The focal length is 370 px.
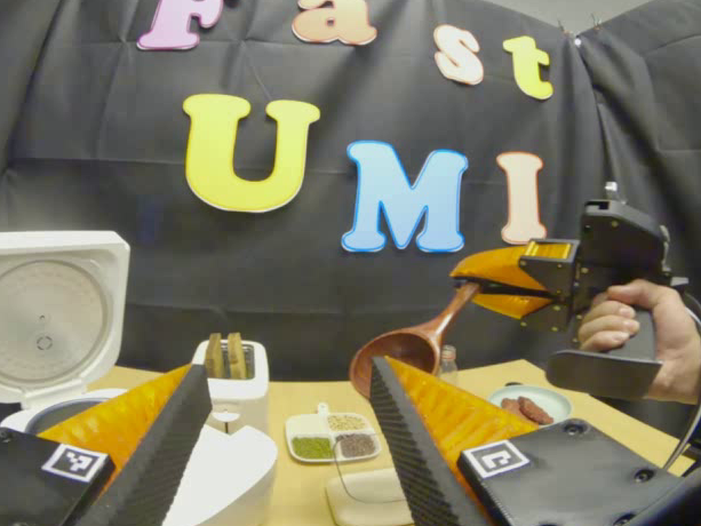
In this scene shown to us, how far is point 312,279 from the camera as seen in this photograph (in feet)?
3.190

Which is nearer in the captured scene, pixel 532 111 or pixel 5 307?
pixel 5 307

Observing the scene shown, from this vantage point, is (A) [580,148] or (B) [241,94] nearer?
(B) [241,94]

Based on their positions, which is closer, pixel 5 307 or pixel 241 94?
pixel 5 307

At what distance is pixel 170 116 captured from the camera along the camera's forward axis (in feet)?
2.637

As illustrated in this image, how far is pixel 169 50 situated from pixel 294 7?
0.414 metres

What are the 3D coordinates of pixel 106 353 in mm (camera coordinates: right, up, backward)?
(-351, -171, -443)

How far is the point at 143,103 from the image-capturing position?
776 millimetres

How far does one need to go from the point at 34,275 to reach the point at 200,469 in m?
0.311

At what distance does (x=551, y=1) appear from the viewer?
1617mm

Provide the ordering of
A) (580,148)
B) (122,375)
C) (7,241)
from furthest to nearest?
(580,148), (122,375), (7,241)

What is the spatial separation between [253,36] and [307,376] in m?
1.148

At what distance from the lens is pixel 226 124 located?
0.843 metres

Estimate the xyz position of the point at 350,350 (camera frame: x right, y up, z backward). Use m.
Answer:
(0.007, -0.288, -1.033)

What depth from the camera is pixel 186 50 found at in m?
0.788

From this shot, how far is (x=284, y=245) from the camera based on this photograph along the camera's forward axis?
94.0 centimetres

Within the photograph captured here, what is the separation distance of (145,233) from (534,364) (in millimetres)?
1356

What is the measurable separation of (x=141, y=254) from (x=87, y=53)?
72.4 centimetres

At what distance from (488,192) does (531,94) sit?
438mm

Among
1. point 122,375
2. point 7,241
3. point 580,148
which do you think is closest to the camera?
point 7,241

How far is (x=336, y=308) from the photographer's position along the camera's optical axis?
100.1 cm

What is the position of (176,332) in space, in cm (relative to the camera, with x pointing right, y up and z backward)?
(-46.3, -23.0, -90.4)

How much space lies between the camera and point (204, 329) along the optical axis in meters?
0.923
